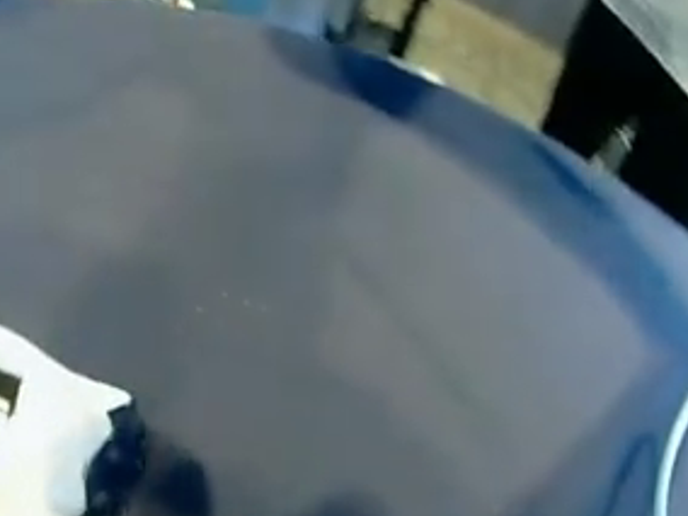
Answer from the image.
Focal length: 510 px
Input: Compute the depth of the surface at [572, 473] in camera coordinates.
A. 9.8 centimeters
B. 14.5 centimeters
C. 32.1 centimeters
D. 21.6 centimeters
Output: C.
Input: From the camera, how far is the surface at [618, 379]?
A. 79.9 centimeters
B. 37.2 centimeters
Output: B.
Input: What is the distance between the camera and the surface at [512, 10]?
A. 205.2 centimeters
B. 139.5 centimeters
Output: A.
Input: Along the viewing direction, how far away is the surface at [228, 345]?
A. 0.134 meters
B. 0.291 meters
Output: B.
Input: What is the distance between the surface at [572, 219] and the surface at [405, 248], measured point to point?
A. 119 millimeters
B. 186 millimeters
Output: B.
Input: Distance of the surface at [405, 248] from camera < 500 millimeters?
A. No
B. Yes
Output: B.
